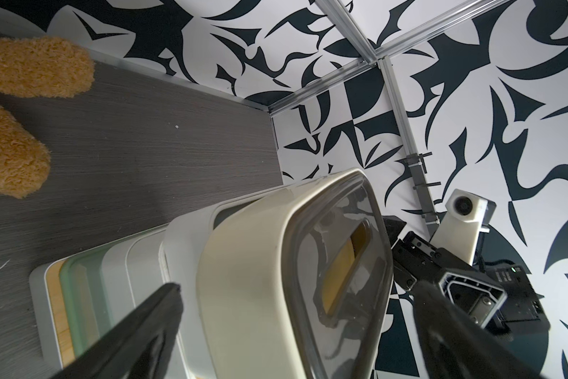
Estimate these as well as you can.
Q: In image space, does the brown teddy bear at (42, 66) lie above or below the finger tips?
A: above
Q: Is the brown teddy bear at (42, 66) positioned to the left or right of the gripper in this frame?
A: left
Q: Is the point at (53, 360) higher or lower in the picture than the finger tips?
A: lower
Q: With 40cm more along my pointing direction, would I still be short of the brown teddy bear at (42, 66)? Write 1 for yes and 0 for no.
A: 0
